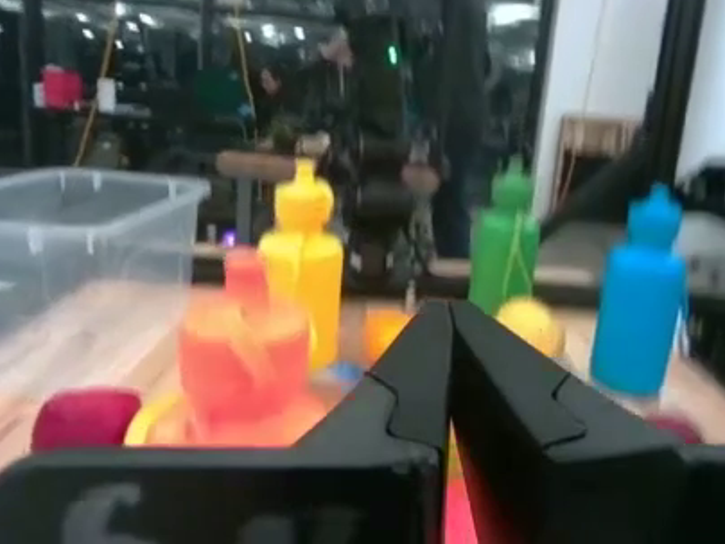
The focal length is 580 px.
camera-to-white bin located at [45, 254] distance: 17 inches
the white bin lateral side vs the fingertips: left
